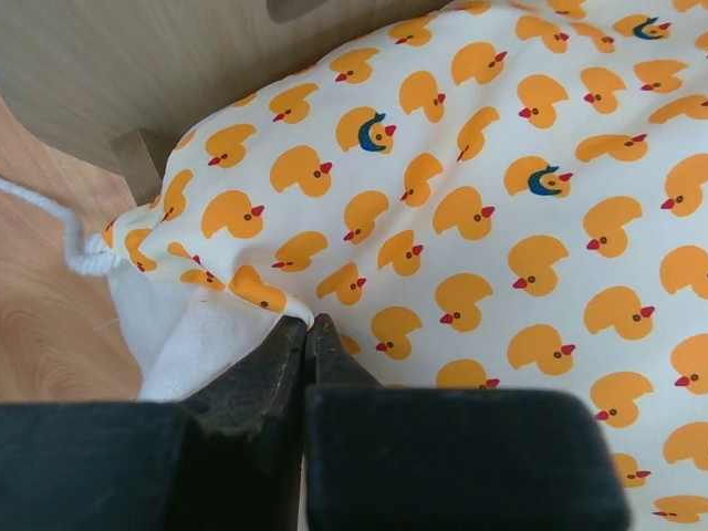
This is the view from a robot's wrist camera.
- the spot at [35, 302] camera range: 0.28 m
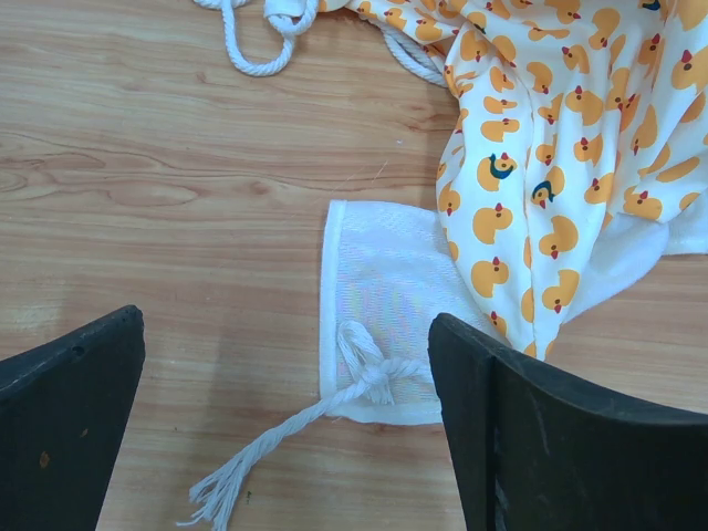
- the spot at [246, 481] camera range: 0.18 m
